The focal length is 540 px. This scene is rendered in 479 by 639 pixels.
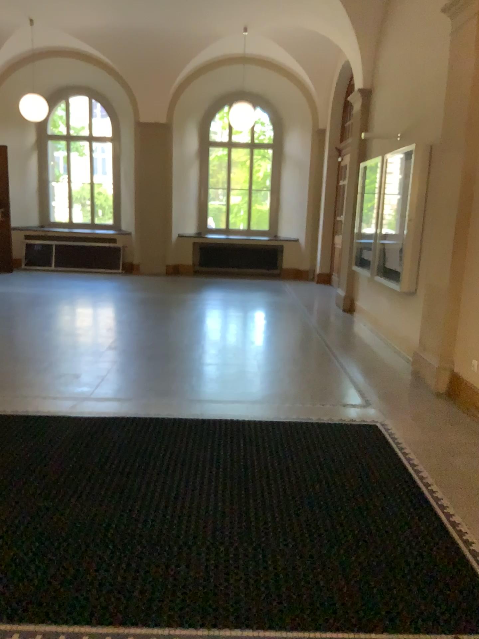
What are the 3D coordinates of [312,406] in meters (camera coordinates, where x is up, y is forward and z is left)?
(-0.73, 4.16, -0.57)

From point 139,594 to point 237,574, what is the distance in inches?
15.7

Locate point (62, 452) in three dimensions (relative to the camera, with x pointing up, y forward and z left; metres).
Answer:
(-0.85, 3.27, 1.07)

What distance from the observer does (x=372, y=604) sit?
2.08 m

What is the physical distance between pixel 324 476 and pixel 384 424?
0.98 metres

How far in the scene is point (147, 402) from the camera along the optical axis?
415 centimetres

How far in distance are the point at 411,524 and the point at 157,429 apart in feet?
5.76

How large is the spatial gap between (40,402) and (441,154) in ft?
12.8

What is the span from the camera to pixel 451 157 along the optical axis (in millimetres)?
4441

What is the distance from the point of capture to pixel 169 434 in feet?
11.7

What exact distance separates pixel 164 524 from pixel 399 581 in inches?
42.3

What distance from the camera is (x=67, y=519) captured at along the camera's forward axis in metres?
2.56

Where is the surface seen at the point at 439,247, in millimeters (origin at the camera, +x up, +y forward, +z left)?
(563, 4625, -1729)

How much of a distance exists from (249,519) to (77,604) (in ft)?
2.92

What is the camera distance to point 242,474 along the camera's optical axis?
3.06 meters

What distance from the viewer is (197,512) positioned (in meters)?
2.67

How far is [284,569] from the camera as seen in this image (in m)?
2.26

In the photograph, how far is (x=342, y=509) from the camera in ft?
8.99
